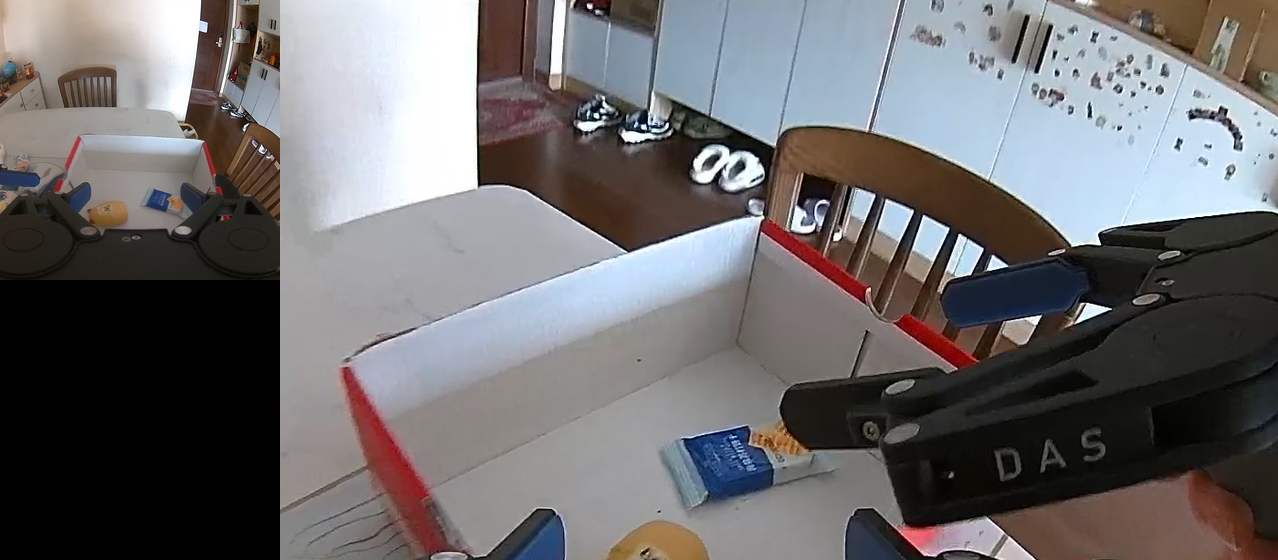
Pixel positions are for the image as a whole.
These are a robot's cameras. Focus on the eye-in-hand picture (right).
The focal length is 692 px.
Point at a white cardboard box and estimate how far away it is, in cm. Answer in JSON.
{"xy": [568, 336], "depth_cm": 37.8}
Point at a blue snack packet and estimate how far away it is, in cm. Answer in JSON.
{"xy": [740, 469], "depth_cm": 39.3}
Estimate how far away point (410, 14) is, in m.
1.049
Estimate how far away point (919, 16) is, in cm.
173.7
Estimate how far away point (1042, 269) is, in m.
0.211
